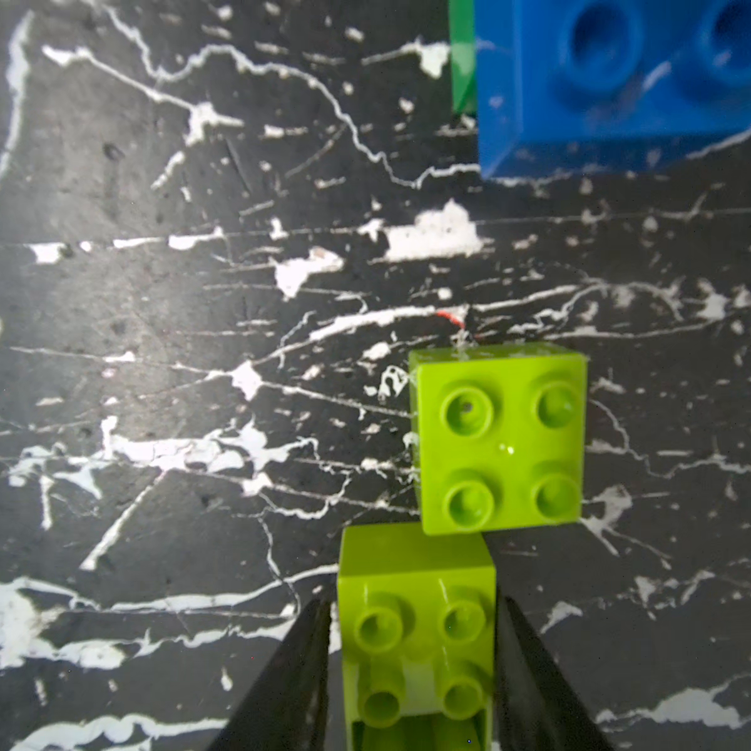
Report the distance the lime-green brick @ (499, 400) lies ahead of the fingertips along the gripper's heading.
approximately 0.005 m

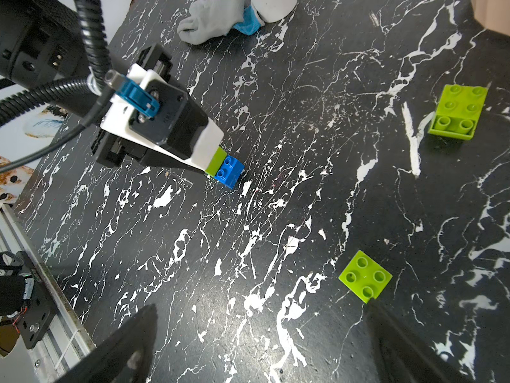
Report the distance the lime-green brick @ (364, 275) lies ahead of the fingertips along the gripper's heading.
approximately 0.077 m

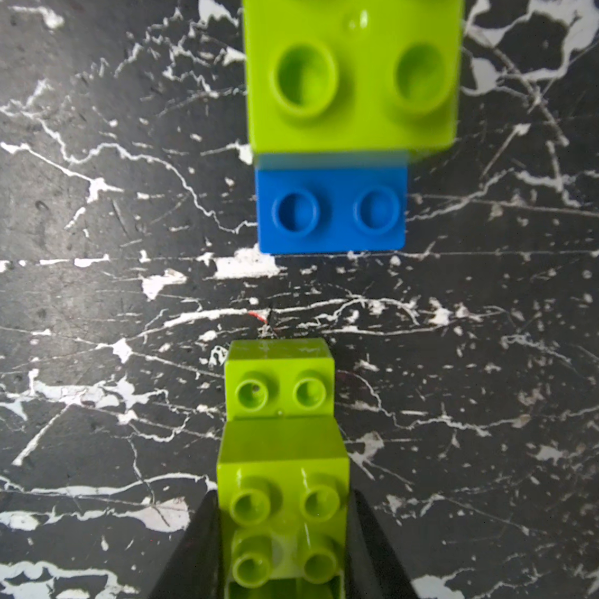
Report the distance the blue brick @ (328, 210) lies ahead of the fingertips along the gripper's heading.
approximately 0.012 m

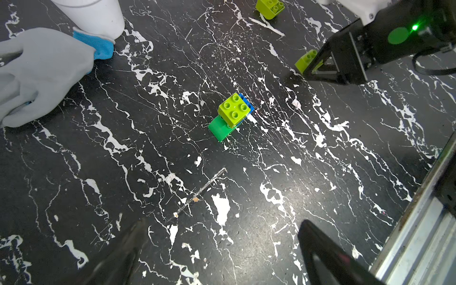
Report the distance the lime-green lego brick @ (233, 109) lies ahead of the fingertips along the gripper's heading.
approximately 0.144 m

